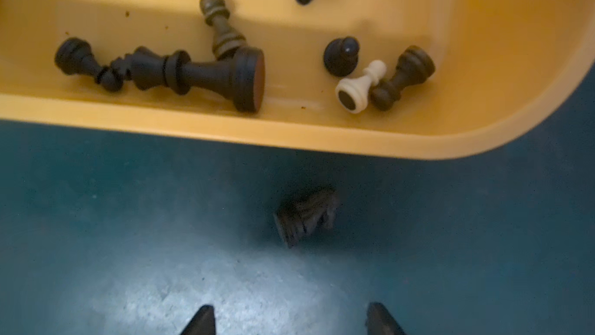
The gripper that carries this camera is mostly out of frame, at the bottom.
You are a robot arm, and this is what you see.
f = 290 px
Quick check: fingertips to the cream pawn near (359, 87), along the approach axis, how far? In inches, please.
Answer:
Roughly 2.6 inches ahead of the tips.
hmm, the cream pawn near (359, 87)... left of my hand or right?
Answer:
My answer: right.
